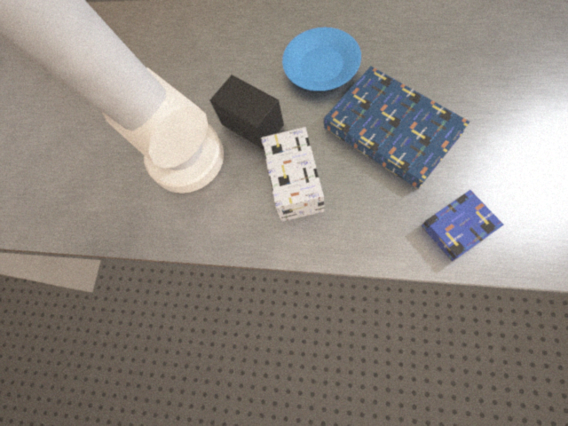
Estimate depth: point 1,140. (Unit: centimetres) Reply in plain English.
It's 73.0 centimetres away.
Verify: the box @ 293,174 has smaller depth from the camera than the plate @ 321,59.
yes
Relative to the camera, is point 69,7 nearer than point 536,111?
yes
The book @ 395,126 — depth in centimetres? Reply in plain English.
I'd say 60.3 centimetres.
What depth does the camera see point 65,94 at in centimetres? Reply in plain English.
Maybe 75.0 centimetres.
Point 69,7 is how far from point 393,108 in centimetres? Reply in plain English.
approx 47.3 centimetres
